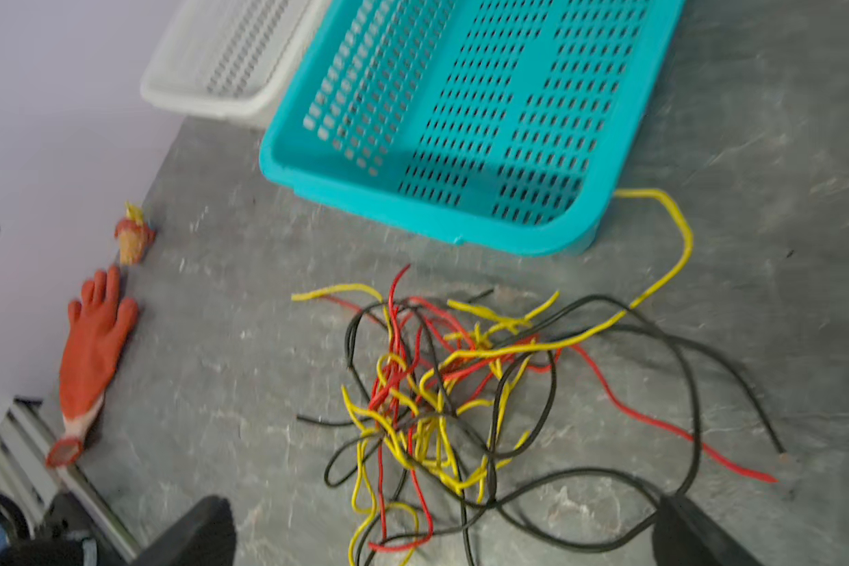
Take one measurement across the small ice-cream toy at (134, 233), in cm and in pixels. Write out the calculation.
Actual span ≈ 6.5 cm
Endpoints: (121, 264), (143, 214)
Span in the image = √((143 − 121)² + (264 − 214)²) = 55 px
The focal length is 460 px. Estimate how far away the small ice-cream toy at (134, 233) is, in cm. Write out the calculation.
Distance = focal length × actual span ÷ span in the image = 460 × 6.5 ÷ 55 = 54.4 cm
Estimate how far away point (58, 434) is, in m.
0.554
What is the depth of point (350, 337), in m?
0.380
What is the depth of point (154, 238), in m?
0.598
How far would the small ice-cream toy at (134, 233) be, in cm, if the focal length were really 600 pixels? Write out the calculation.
Distance = focal length × actual span ÷ span in the image = 600 × 6.5 ÷ 55 = 70.9 cm
